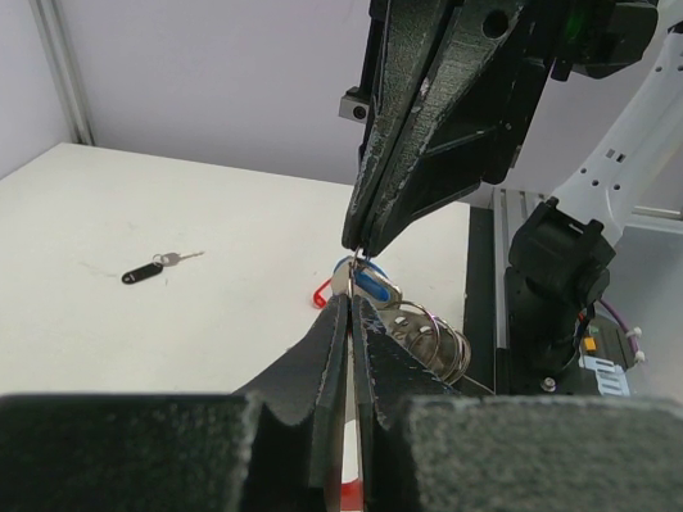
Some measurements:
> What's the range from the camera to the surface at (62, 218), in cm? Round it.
Roughly 69 cm
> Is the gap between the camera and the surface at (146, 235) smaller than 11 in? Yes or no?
No
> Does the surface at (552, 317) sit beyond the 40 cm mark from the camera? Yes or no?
Yes
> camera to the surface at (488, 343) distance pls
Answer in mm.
Roughly 539 mm
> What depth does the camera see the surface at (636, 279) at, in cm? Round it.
Roughly 63 cm
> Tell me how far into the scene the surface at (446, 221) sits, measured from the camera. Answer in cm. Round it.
Roughly 72 cm
